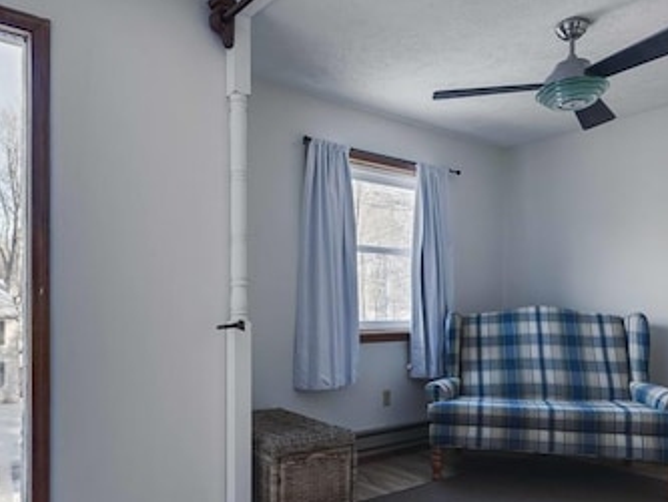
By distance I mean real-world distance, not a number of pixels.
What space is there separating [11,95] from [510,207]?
3728 millimetres

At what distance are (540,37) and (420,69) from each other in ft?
2.15

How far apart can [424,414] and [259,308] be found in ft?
5.30

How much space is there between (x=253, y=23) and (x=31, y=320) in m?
1.70

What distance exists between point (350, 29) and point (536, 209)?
243cm

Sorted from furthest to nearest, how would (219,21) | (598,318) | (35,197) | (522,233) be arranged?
1. (522,233)
2. (598,318)
3. (219,21)
4. (35,197)

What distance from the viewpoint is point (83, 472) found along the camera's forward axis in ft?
6.72

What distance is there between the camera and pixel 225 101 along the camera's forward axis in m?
2.60

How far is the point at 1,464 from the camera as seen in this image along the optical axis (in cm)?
198

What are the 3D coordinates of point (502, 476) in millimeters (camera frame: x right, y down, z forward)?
(1058, 1423, 3350)

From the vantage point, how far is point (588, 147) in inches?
167

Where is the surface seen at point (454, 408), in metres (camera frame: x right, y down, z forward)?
(0.73, 0.97, 3.30)

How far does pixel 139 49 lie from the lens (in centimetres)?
239

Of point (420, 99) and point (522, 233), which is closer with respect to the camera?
point (420, 99)

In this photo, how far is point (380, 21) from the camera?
2764 mm

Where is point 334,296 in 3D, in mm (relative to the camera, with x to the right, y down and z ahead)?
(1, 303, 3538)

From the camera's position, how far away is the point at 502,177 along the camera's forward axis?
481cm

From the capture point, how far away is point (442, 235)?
4.20m

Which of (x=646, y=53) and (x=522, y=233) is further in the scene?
(x=522, y=233)

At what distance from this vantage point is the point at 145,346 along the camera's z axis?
2260 mm

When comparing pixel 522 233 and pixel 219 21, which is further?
pixel 522 233

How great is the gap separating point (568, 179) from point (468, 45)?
1820mm

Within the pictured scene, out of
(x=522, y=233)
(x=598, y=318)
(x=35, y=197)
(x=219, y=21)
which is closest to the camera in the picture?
(x=35, y=197)
